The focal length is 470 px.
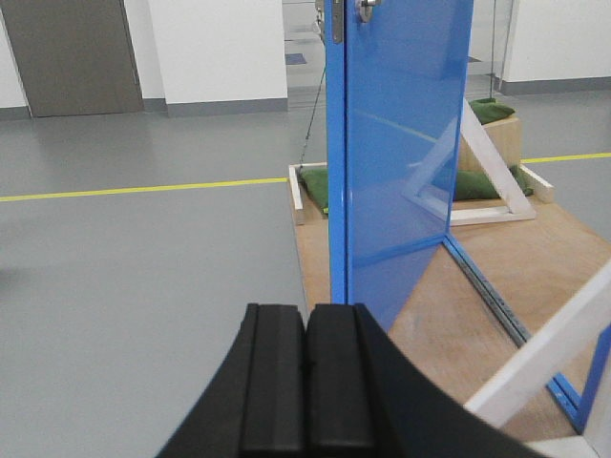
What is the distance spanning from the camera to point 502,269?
1.672m

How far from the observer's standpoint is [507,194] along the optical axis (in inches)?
75.94

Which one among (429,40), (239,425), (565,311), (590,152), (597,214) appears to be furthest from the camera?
(590,152)

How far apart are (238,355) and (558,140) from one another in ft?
10.816

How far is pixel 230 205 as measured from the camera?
2296 millimetres

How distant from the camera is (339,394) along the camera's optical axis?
0.091 m

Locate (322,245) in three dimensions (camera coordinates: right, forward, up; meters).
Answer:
(0.076, 1.882, -0.128)

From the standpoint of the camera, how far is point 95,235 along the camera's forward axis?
2.091 meters

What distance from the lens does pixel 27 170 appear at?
9.424ft

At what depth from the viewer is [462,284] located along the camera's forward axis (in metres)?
1.598

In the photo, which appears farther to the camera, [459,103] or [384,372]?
[459,103]

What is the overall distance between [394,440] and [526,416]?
1.244 m

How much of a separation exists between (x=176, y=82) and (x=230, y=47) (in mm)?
504

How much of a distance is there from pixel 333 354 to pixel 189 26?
3858 mm

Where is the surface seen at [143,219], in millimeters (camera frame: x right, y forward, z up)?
(-736, 2203, -30)

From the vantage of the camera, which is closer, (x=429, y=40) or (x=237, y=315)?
(x=429, y=40)

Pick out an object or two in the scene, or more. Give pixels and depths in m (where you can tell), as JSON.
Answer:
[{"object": "blue door", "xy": [402, 143], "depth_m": 1.189}, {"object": "grey latch plate", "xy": [335, 25], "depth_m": 0.811}, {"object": "round silver lock", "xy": [368, 9]}]

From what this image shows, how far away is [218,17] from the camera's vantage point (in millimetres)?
3563
